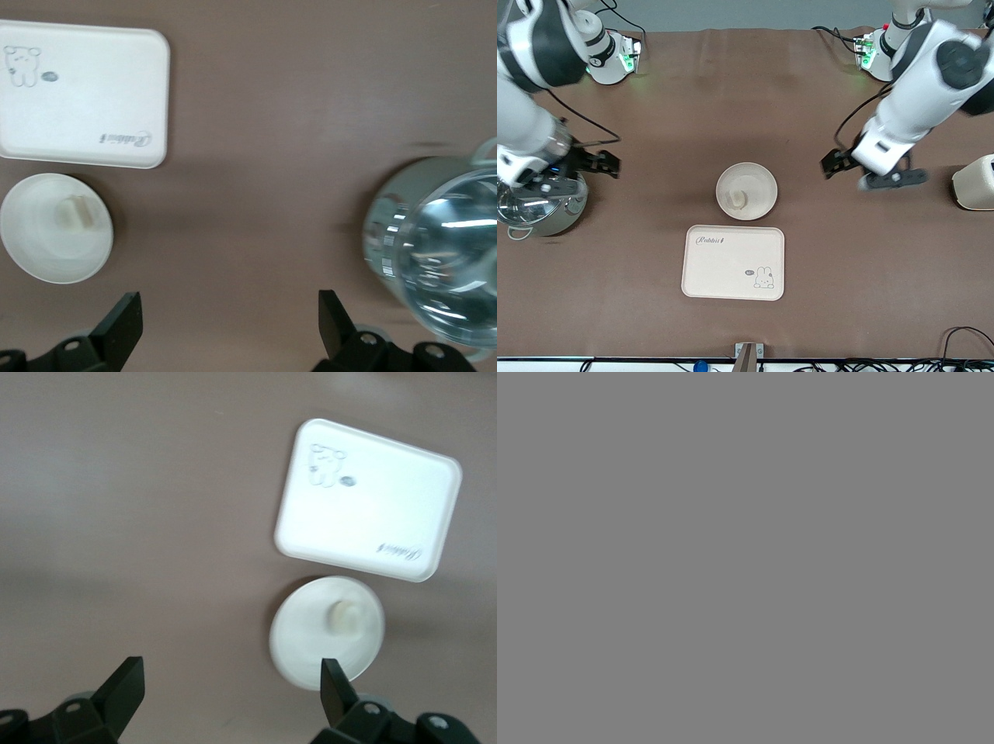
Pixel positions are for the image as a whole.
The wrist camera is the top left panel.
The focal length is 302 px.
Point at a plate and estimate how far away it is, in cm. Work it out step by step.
Position in the image: (39, 240)
Opposite edges: (56, 173), (56, 283)
Size in the image = 283 − 173 = 110 px
Actual size ≈ 19.6 cm
Distance = focal length × actual size ÷ size in the image = 302 × 19.6 ÷ 110 = 53.8 cm
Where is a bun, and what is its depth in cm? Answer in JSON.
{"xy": [74, 211], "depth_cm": 52.0}
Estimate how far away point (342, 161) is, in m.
0.492
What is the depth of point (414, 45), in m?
0.458
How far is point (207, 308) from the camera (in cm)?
54.7
